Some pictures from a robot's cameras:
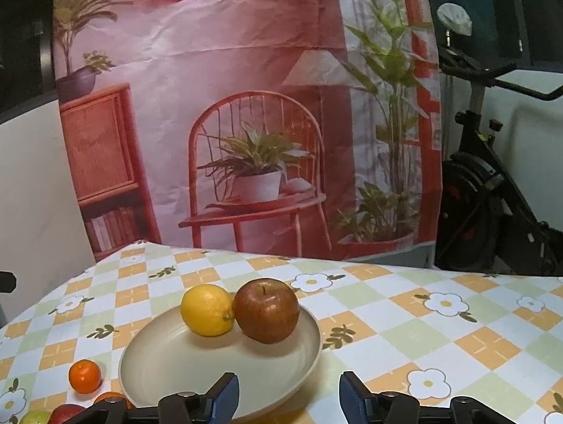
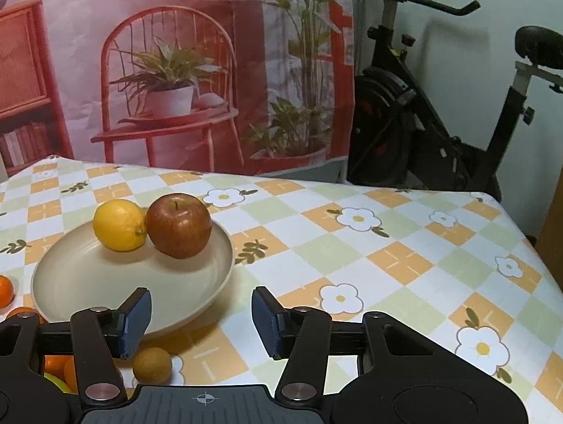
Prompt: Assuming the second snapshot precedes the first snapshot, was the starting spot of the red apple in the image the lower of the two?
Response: no

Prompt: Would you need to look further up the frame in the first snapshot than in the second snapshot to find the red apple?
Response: no

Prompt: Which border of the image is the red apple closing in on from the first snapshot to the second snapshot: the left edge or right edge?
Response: left edge

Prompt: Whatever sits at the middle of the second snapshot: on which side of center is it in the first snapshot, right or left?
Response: right

